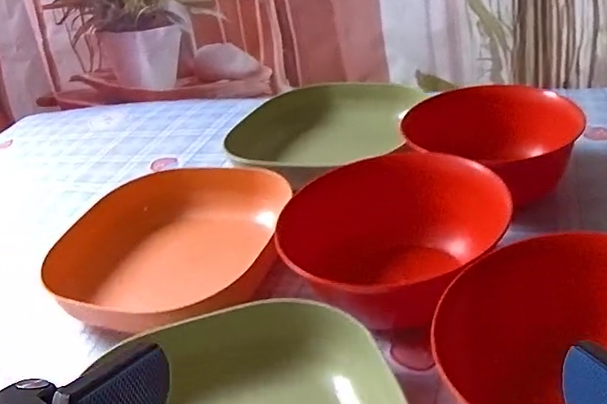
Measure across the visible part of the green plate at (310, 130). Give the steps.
Physical span ≈ 16.0 cm
Edges: (234, 161), (419, 91)
Apparent span = √((419 − 234)² + (161 − 91)²) = 198 px
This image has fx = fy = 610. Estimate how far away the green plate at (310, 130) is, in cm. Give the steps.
Distance = focal length × physical span ÷ apparent span = 610 × 16.0 ÷ 198 = 49.3 cm
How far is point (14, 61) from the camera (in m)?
0.849
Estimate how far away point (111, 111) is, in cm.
65.7
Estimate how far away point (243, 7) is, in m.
0.692
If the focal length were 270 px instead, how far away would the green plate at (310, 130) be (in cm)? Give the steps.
Distance = focal length × physical span ÷ apparent span = 270 × 16.0 ÷ 198 = 21.8 cm
